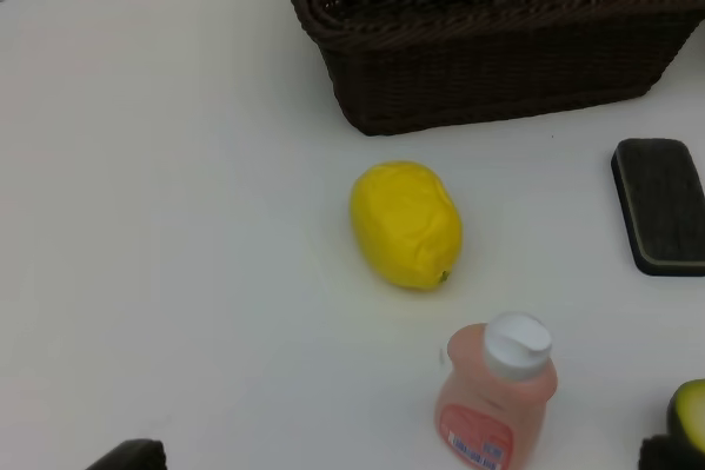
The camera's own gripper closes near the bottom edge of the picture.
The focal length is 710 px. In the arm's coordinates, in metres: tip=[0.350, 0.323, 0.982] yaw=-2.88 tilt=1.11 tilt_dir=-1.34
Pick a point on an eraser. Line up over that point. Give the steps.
Eraser: pixel (664, 206)
Where the gripper would land: below the picture
Offset right in the picture ≈ 0.190 m
Offset up in the picture ≈ 0.280 m
Picture right, in the arm's axes = (cos(yaw), sin(yaw)) = (cos(-2.88), sin(-2.88)) = (-0.966, -0.259)
Picture up, in the arm's axes = (-sin(yaw), cos(yaw)) = (0.259, -0.966)
Move = offset right × picture right + offset up × picture up = 0.190 × (-0.966, -0.259) + 0.280 × (0.259, -0.966) = (-0.111, -0.320) m
Goal = tip + move = (0.350, 0.323) + (-0.111, -0.320) = (0.239, 0.003) m
Distance to move = √((-0.111)² + (-0.320)²) = 0.339 m
Lined up before the move (within 0.02 m)? 0.339 ≥ 0.02, so no
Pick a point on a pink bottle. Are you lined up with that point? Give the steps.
Pink bottle: pixel (496, 396)
Where the gripper would land: below the picture
Offset right in the picture ≈ 0.059 m
Offset up in the picture ≈ 0.120 m
Picture right, in the arm's axes = (cos(yaw), sin(yaw)) = (cos(-2.88), sin(-2.88)) = (-0.966, -0.259)
Picture up, in the arm's axes = (-sin(yaw), cos(yaw)) = (0.259, -0.966)
Move = offset right × picture right + offset up × picture up = 0.059 × (-0.966, -0.259) + 0.120 × (0.259, -0.966) = (-0.026, -0.131) m
Goal = tip + move = (0.350, 0.323) + (-0.026, -0.131) = (0.324, 0.192) m
Distance to move = √((-0.026)² + (-0.131)²) = 0.134 m
Lined up (within 0.02 m)? 0.134 ≥ 0.02, so no
